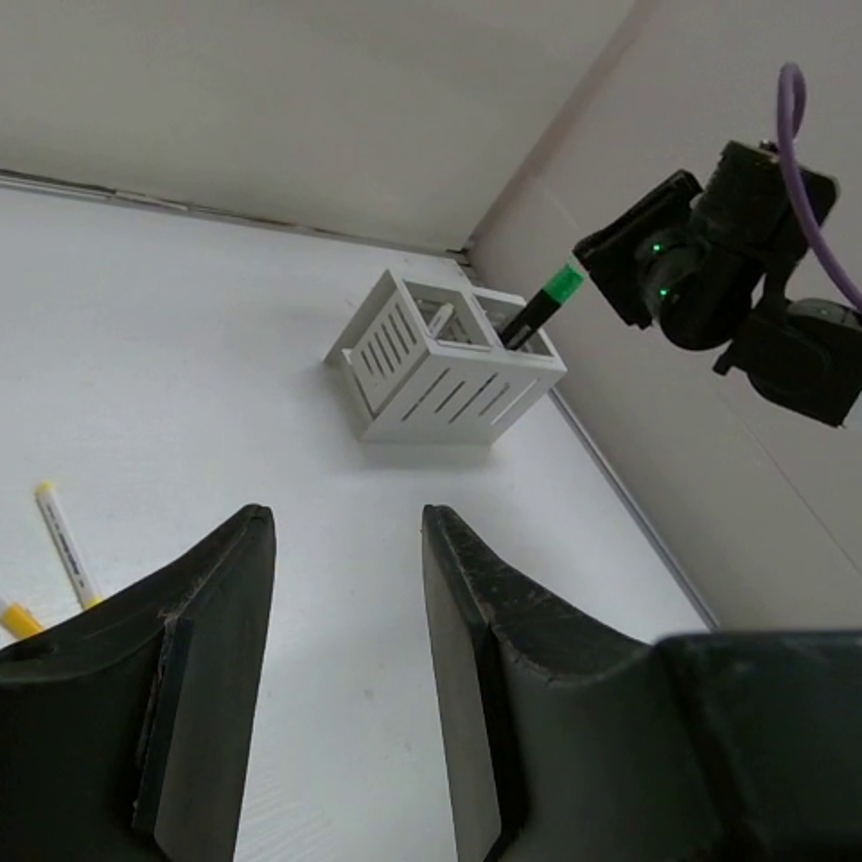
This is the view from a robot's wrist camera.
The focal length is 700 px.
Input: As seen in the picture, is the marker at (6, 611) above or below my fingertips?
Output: Below
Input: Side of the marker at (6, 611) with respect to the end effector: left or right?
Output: Left
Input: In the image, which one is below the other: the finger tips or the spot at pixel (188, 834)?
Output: The spot at pixel (188, 834)
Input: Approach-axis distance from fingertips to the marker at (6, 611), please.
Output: 10.1 centimeters
